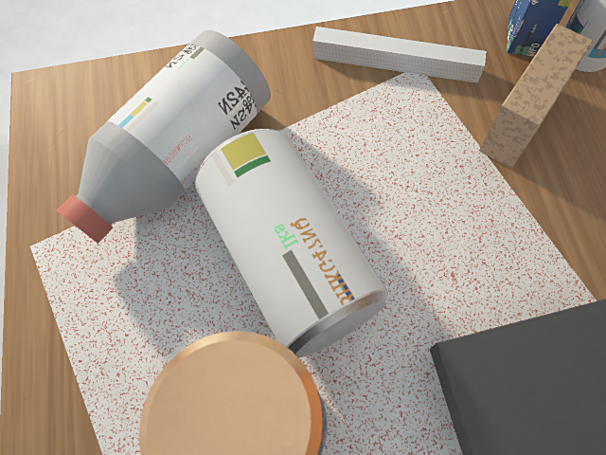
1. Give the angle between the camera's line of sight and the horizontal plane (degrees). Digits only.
68
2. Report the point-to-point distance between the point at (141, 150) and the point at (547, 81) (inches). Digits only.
10
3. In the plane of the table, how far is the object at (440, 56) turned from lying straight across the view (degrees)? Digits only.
12
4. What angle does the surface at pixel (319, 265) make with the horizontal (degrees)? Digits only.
6
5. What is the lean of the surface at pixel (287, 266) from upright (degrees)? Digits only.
72
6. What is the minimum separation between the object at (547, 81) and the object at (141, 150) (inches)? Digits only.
6
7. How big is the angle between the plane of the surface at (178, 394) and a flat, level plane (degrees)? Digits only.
0
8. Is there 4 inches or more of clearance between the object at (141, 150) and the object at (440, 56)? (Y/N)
N
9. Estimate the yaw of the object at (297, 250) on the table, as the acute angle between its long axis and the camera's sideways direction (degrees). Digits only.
61
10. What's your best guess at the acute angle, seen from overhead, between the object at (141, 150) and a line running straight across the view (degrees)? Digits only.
52
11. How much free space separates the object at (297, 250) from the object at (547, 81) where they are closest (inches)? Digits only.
5
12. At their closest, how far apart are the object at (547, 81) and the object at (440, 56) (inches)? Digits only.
1
